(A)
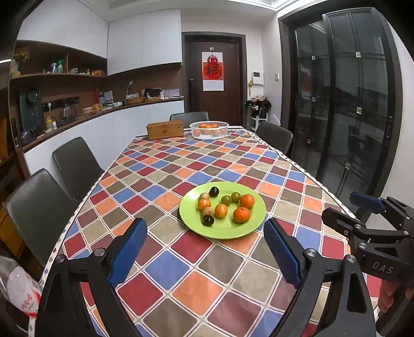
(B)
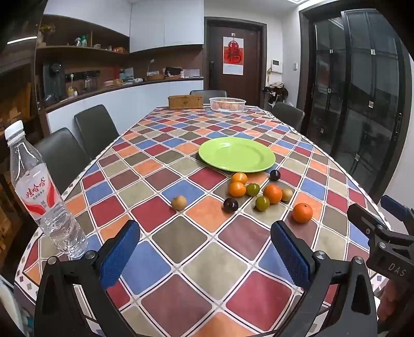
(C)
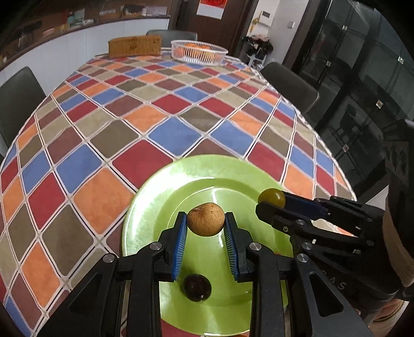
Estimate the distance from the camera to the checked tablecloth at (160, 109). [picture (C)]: Looks like 291 millimeters.
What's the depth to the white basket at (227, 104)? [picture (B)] The depth is 966 millimeters.
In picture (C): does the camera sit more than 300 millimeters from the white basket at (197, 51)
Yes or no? Yes.
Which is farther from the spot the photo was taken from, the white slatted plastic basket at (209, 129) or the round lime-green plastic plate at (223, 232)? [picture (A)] The white slatted plastic basket, I'd say.
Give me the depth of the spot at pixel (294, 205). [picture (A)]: It's about 406 millimeters away.
